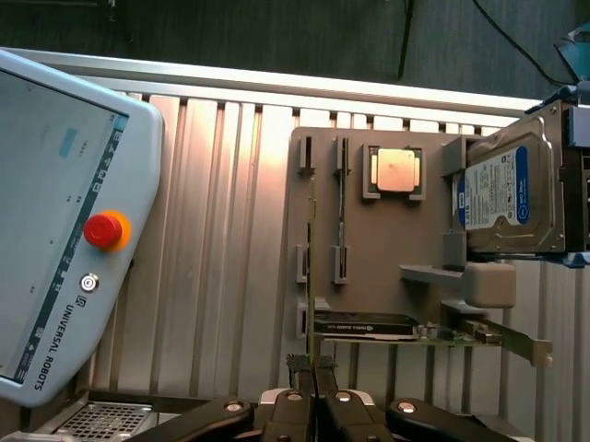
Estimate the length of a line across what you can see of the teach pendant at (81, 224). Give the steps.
Actual span ≈ 26.5 cm
Edges: (81, 79), (81, 366)
Apparent span = 366 - 79 = 287 px
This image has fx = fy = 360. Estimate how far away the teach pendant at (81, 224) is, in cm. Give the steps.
Distance from the camera = focal length · actual span / apparent span = 360 · 26.5 / 287 = 33.2 cm
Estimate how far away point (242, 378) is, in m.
0.360
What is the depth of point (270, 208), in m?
0.376
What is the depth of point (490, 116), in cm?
39.8
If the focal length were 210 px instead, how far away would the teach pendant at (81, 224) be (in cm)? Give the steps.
Distance from the camera = focal length · actual span / apparent span = 210 · 26.5 / 287 = 19.4 cm
